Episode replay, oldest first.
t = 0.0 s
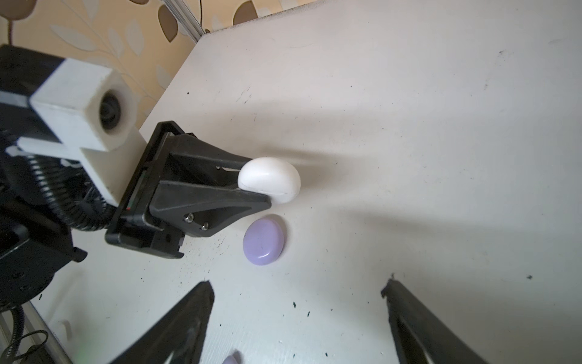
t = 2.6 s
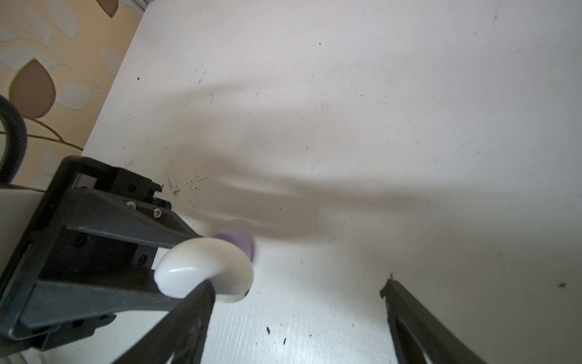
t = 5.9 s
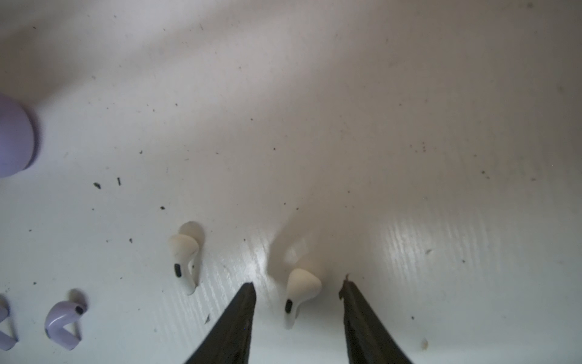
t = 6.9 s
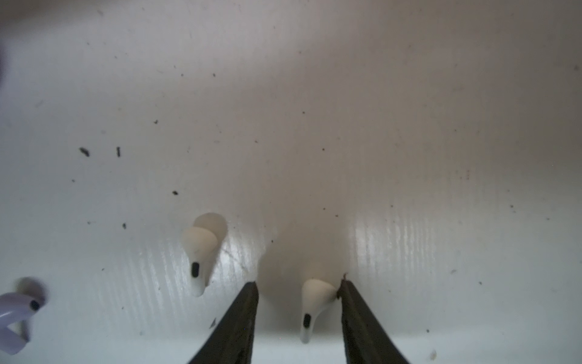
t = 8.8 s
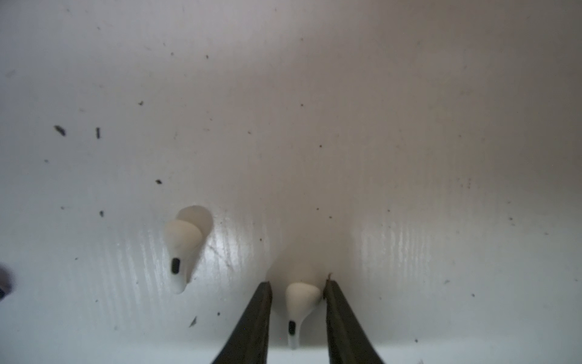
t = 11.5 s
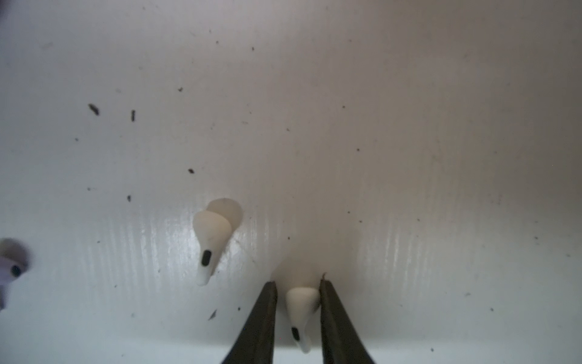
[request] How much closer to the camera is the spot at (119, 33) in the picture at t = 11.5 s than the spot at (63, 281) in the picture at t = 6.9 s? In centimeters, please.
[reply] 2.2 cm.
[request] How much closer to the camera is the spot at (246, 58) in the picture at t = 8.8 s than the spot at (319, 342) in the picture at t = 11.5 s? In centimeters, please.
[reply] 2.0 cm.
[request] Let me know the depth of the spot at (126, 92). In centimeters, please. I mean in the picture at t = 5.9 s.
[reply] 11.2 cm.
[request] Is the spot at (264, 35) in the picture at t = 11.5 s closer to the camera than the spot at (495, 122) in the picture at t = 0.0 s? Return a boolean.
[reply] True
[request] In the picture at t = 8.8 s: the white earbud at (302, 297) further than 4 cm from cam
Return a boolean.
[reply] True
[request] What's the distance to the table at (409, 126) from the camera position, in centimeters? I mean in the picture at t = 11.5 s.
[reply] 8.7 cm.
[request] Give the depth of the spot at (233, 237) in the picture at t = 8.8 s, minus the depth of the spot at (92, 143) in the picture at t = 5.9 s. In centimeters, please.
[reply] -2.4 cm.
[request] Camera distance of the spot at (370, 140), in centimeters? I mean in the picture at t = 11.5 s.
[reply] 8.8 cm.
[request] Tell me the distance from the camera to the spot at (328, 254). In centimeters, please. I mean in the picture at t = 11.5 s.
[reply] 9.6 cm.
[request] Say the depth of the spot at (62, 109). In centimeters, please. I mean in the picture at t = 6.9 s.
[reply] 9.2 cm.
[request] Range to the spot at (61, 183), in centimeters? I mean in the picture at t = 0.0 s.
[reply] 12.6 cm.
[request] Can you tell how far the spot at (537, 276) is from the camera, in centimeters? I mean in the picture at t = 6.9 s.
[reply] 10.0 cm.
